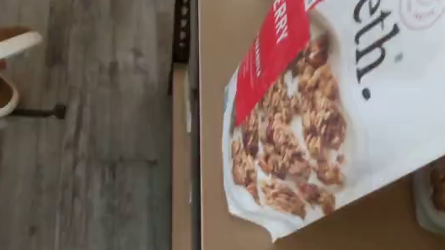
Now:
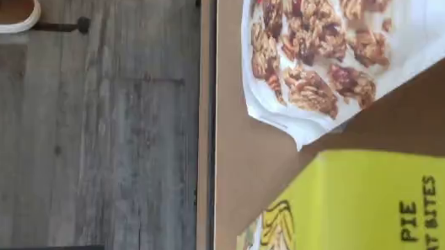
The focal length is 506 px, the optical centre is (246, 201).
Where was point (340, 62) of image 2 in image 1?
[307, 180]
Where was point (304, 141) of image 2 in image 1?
[278, 235]
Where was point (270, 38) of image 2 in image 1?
[248, 155]
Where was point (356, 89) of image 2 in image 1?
[319, 199]
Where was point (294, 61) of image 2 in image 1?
[269, 175]
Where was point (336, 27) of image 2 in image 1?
[302, 155]
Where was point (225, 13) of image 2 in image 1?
[208, 127]
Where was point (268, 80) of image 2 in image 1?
[247, 186]
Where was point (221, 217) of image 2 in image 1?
out of view
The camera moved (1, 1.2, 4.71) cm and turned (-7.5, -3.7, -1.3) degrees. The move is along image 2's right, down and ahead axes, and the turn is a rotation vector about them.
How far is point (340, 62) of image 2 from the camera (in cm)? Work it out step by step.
In image 1: (307, 180)
Lens distortion: small
Without the rotation = (307, 180) rotated by (7.5, 3.7, 1.3) degrees = (343, 114)
Parallax in y = 114 - 62 = 52 px
Pixels from centre = 114 - 201 = -87 px
Depth = (focal length · move down - pixels from centre · move ahead) / parallax = (506 · 1.2 - (-87) · 4.71) / 52 = (607.2 - (-409.77)) / 52 = 1016.97 / 52 = 19.6 cm
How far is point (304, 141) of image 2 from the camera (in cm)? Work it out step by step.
In image 1: (278, 235)
Lens distortion: small
Without the rotation = (278, 235) rotated by (7.5, 3.7, 1.3) degrees = (311, 170)
Parallax in y = 170 - 141 = 29 px
Pixels from centre = 170 - 201 = -31 px
Depth = (focal length · move down - pixels from centre · move ahead) / parallax = (506 · 1.2 - (-31) · 4.71) / 29 = (607.2 - (-146.01)) / 29 = 753.21 / 29 = 26.0 cm
